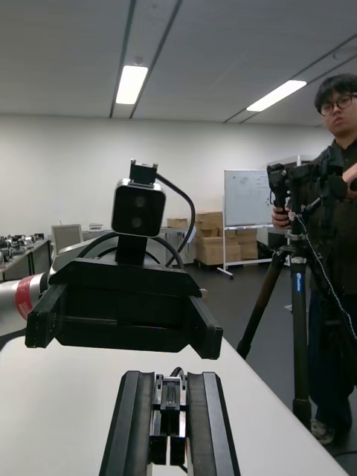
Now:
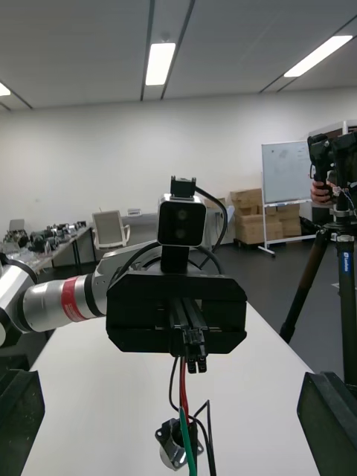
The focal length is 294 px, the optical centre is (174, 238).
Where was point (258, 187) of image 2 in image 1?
[219, 211]
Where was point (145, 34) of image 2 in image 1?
[119, 55]
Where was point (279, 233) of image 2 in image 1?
[237, 255]
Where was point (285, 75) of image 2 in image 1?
[248, 109]
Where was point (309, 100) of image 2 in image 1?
[268, 133]
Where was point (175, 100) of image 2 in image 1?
[144, 120]
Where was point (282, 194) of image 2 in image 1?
[241, 218]
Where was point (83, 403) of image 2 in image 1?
[34, 421]
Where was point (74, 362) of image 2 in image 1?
[25, 378]
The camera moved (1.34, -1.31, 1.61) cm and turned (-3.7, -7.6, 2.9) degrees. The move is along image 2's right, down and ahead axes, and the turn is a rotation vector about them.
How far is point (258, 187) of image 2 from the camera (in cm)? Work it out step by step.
Same point in image 1: (219, 211)
Lens distortion: small
With the camera's turn undone = (219, 211) rotated by (3.7, 7.6, -2.9) degrees = (259, 187)
Parallax in x = 259 - 258 = 1 px, too small to triangulate
Depth by eye ≈ 558.0 cm
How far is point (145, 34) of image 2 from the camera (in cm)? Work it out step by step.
Same point in image 1: (119, 55)
Lens distortion: small
With the camera's turn undone = (119, 55) rotated by (3.7, 7.6, -2.9) degrees = (147, 33)
Parallax in x = 147 - 145 = 2 px, too small to triangulate
Depth by eye ≈ 320.8 cm
